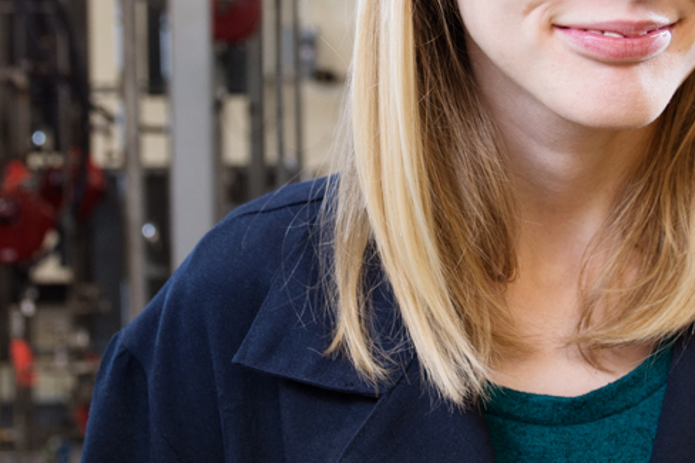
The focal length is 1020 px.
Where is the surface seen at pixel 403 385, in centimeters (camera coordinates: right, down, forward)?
(4, 11, 78)

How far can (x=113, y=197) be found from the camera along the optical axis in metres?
3.85

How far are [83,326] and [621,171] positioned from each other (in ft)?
9.88

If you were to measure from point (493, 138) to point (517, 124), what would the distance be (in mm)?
36

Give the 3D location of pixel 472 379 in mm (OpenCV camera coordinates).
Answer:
(92, 108, 780)

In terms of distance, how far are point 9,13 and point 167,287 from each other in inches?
137

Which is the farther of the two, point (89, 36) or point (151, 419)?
point (89, 36)

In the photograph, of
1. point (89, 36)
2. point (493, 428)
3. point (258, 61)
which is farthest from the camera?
point (89, 36)

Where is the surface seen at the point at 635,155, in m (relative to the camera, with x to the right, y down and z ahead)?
(0.25, -0.07, 0.87)

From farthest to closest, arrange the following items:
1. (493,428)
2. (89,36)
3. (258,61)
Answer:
(89,36) → (258,61) → (493,428)

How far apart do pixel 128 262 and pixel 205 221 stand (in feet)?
2.95

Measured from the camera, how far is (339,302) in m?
0.82

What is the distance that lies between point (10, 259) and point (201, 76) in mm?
1301

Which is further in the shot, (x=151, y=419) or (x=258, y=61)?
(x=258, y=61)

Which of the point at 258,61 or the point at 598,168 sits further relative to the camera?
the point at 258,61

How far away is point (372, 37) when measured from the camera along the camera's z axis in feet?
2.70

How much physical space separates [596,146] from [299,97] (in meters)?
3.12

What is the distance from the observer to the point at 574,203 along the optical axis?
2.84ft

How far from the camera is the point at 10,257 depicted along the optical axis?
3031 millimetres

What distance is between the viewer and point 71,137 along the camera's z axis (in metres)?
3.82

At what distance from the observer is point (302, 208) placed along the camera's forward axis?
35.6 inches

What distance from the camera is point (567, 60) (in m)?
0.70

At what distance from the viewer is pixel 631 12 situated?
681 millimetres
